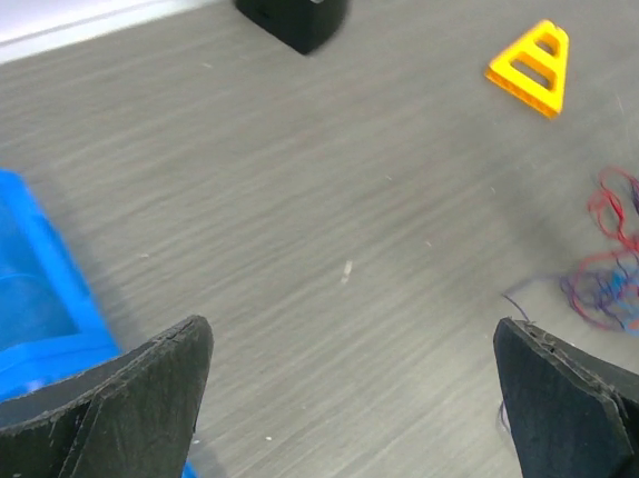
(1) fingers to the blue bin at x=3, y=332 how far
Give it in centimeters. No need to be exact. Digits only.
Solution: 36
